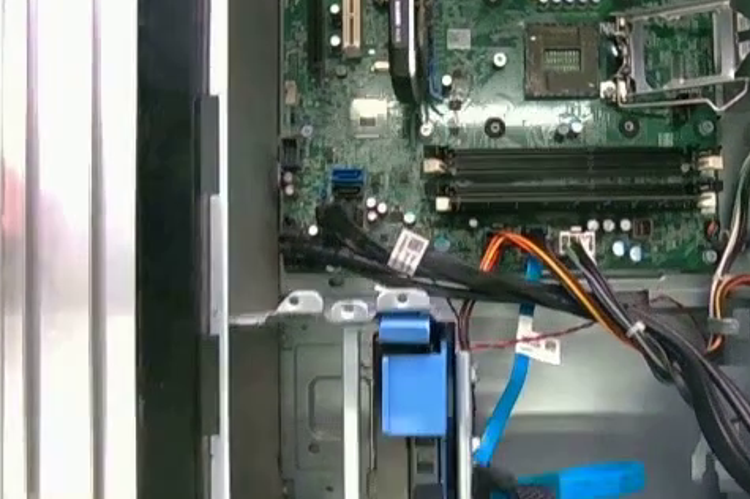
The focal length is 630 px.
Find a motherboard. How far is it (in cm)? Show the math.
Position in the image: (465, 75)
Opposite edges: (285, 79), (703, 79)
Size in the image = 703 − 285 = 418 px
Physical size ≈ 23.0 cm
Depth = focal length × physical size / size in the image = 630 × 23.0 / 418 = 34.7 cm
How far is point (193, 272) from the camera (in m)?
0.193
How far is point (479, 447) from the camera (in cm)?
29.2
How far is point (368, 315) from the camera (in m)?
0.210
